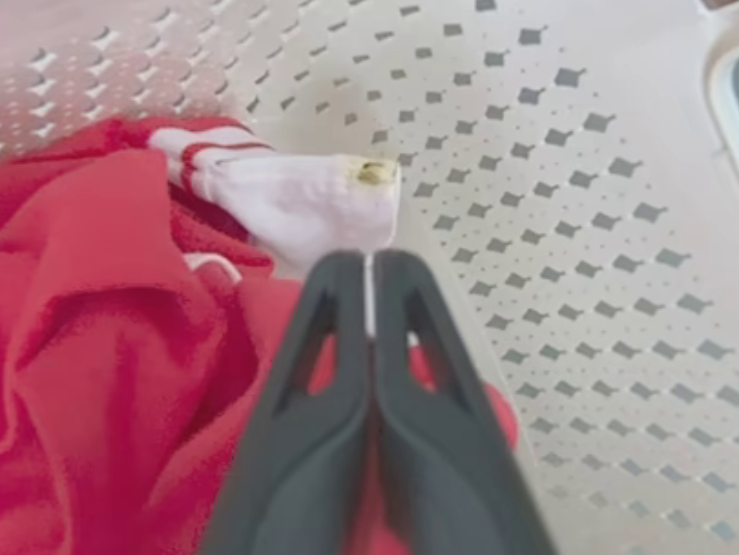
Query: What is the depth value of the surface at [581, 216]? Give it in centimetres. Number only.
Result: 20.7
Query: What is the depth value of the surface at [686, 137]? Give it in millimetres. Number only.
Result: 173
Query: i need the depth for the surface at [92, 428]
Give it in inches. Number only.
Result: 6.0
